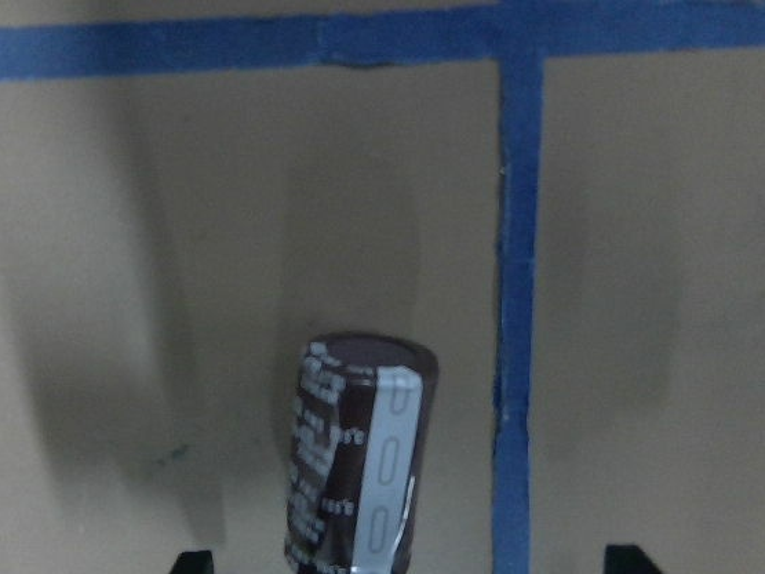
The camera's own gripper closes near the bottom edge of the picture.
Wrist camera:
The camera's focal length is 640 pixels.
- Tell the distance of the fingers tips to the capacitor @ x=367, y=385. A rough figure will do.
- About 6 cm from the capacitor @ x=367, y=385.
